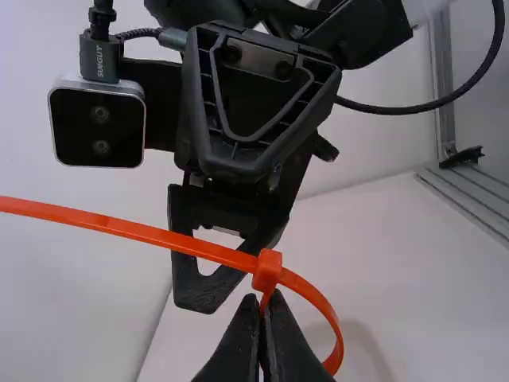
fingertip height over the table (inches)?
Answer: 13.4
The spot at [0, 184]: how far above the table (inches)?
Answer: 14.3
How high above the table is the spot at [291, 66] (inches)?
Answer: 15.8
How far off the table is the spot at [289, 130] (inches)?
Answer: 15.1
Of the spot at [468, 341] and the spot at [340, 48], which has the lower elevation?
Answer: spot at [468, 341]
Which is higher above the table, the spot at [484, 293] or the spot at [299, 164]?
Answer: spot at [299, 164]
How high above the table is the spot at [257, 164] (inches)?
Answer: 15.0
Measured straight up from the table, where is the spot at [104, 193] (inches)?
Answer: 10.5
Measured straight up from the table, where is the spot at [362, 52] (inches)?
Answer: 15.5
